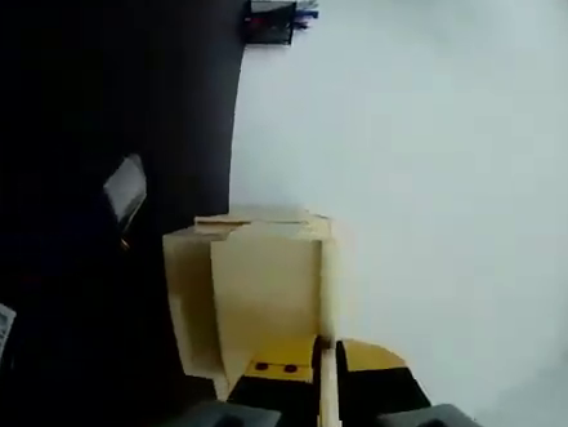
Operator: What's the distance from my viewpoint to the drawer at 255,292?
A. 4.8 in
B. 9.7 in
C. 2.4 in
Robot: A
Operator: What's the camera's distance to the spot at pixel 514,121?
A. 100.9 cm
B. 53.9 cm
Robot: B
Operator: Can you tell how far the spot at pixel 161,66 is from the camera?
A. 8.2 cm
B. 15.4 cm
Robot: B
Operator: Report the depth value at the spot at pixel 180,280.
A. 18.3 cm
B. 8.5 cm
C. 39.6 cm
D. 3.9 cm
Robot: A
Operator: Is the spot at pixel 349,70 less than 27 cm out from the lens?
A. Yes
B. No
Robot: B
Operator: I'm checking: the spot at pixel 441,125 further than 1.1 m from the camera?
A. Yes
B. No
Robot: B
